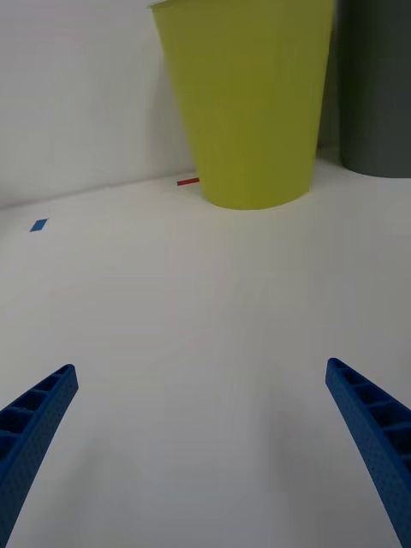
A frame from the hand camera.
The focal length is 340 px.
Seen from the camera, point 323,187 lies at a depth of forty-five centimetres.
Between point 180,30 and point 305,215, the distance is twenty-three centimetres.
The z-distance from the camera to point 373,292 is twenty-nine centimetres.
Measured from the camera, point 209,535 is seventeen centimetres away.
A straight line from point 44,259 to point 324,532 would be forty centimetres long.
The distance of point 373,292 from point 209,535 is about twenty-two centimetres.
